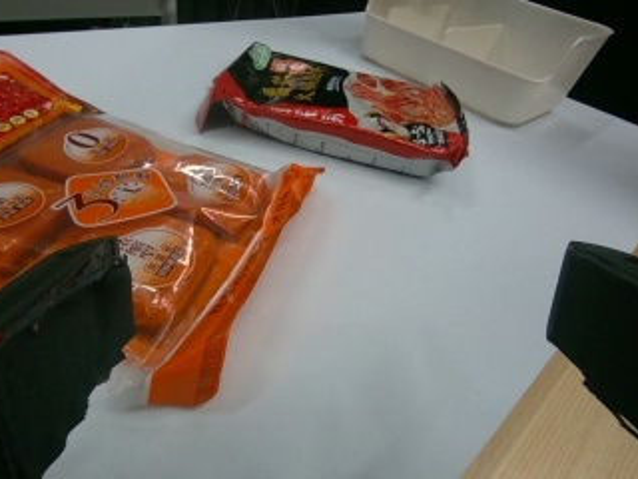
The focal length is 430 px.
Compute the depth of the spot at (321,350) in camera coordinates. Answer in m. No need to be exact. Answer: 0.20 m
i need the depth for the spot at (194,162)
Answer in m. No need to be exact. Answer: 0.25 m
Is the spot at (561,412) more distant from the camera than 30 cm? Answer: no
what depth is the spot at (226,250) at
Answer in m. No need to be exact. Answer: 0.22 m
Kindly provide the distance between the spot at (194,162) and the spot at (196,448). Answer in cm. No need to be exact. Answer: 15 cm
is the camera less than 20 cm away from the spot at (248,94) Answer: no
